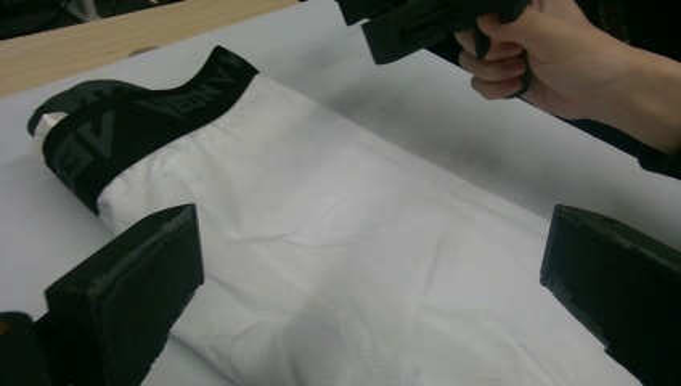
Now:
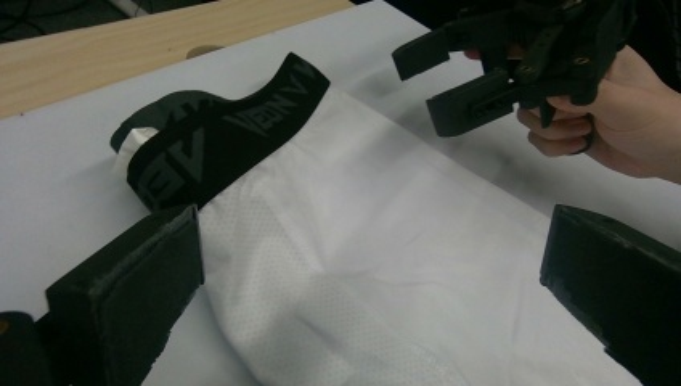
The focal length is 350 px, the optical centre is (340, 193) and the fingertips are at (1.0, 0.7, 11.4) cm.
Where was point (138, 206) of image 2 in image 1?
[62, 190]
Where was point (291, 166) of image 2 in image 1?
[209, 145]
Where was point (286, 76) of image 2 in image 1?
[213, 67]
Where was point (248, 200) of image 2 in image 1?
[160, 174]
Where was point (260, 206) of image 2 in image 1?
[173, 179]
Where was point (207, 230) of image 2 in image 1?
[117, 200]
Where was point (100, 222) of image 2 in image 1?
[25, 207]
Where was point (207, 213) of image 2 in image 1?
[117, 185]
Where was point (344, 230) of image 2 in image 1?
[263, 200]
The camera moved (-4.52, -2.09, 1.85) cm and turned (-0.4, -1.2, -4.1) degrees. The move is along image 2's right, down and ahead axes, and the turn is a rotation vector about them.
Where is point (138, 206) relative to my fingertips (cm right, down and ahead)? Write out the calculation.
In image 1: (62, 190)
Lens distortion: small
Without the rotation = (62, 190) rotated by (0.4, 1.2, 4.1) degrees = (75, 168)
Disparity in x = 75 - 138 = -63 px
Pixels from centre = 75 - 340 = -265 px
Depth = (focal length · move right - pixels from centre · move ahead) / disparity = (350 · (-4.52) - (-265) · 1.85) / (-63) = (-1582 - (-490.25)) / (-63) = -1091.75 / (-63) = 17.3 cm
Right of the camera = (x - centre x) · depth / focal length = (138 - 340) · 17.3 / 350 = -10.0 cm
Down from the camera = (y - centre y) · depth / focal length = (206 - 193) · 17.3 / 350 = 0.6 cm
Offset = (right, down, depth) - fingertips = (-10.0, 0.6, 17.3) - (1.0, 0.7, 11.4) = (-11.0, -0.1, 5.9) cm
Between the fingers? no
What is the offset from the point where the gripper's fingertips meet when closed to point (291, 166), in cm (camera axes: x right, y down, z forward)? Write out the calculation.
In image 1: (209, 145)
Lens distortion: small
Without the rotation = (209, 145) rotated by (0.4, 1.2, 4.1) degrees = (221, 134)
Disparity in x = 221 - 291 = -70 px
Pixels from centre = 221 - 340 = -119 px
Depth = (focal length · move right - pixels from centre · move ahead) / disparity = (350 · (-4.52) - (-119) · 1.85) / (-70) = (-1582 - (-220.15)) / (-70) = -1361.85 / (-70) = 19.5 cm
Right of the camera = (x - centre x) · depth / focal length = (291 - 340) · 19.5 / 350 = -2.7 cm
Down from the camera = (y - centre y) · depth / focal length = (166 - 193) · 19.5 / 350 = -1.5 cm
Offset = (right, down, depth) - fingertips = (-2.7, -1.5, 19.5) - (1.0, 0.7, 11.4) = (-3.7, -2.2, 8.1) cm
Between the fingers? no
